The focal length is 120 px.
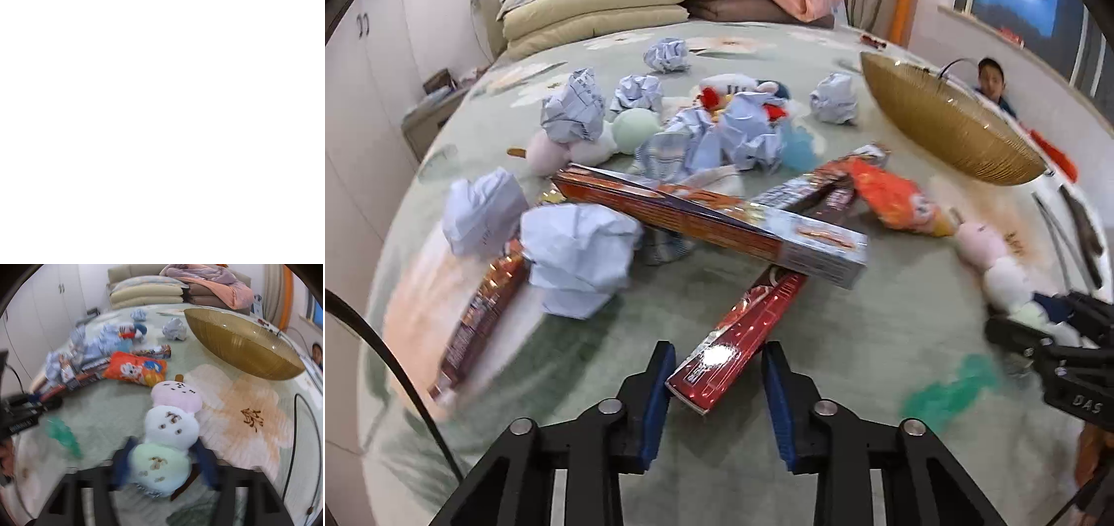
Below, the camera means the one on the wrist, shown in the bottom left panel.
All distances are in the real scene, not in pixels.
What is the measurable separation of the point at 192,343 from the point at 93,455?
272 millimetres

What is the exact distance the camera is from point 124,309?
2.212 feet

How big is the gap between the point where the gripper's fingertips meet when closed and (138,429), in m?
0.031

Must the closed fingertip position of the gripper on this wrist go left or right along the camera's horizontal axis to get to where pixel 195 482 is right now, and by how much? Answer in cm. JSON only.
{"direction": "right", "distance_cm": 3.0}

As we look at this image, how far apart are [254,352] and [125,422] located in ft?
0.557

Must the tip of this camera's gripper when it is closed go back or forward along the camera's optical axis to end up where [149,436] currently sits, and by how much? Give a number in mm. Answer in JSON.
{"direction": "back", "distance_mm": 28}

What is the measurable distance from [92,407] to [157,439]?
0.115 m

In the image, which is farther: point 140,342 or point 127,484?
point 140,342

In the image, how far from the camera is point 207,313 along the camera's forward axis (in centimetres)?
23.4

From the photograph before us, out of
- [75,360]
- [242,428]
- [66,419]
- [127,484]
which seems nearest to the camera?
[127,484]

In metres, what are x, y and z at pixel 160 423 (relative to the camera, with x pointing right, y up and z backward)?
(-0.002, -0.013, -0.101)

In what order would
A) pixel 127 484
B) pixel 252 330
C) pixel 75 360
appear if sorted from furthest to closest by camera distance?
pixel 252 330
pixel 75 360
pixel 127 484

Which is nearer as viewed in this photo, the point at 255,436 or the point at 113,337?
the point at 255,436

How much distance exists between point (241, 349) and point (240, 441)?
0.106 m

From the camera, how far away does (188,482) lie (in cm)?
9.9

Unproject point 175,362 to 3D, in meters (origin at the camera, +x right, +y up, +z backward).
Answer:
(0.021, 0.076, -0.202)

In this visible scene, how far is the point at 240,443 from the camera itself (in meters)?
0.115

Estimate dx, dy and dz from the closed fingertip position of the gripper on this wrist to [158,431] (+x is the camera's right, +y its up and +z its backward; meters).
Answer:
(-0.004, 0.017, 0.031)

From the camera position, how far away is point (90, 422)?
0.467 ft

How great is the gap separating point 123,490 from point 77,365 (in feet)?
0.698

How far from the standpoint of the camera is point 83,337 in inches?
9.42

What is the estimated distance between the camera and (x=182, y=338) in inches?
9.71

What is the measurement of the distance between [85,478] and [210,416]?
0.136 m

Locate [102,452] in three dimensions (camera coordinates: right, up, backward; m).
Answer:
(-0.065, -0.049, -0.119)

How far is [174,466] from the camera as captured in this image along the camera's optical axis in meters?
0.085

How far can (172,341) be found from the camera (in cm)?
25.4

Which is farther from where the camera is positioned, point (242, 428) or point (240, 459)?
point (242, 428)
